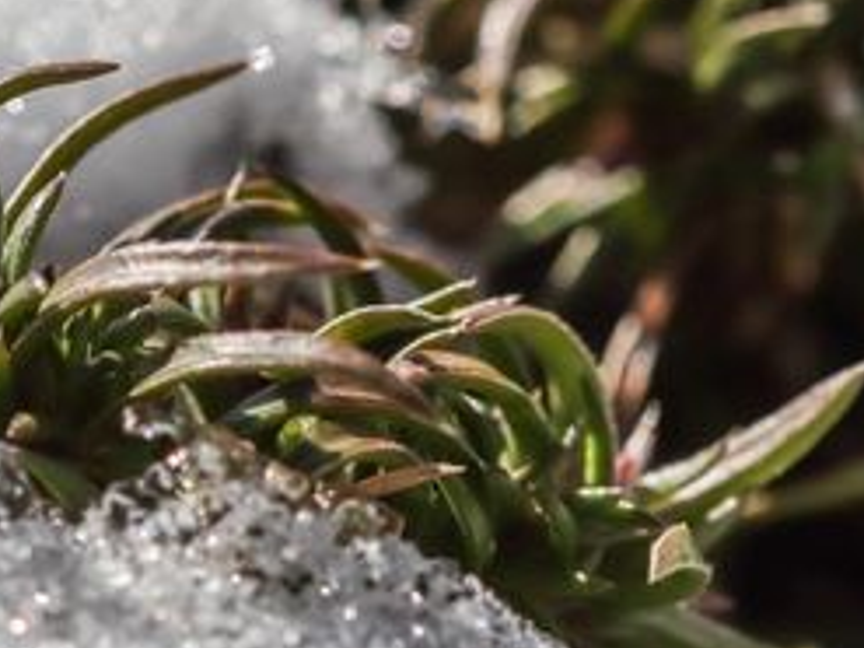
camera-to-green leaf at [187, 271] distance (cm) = 23
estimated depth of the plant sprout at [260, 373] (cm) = 23
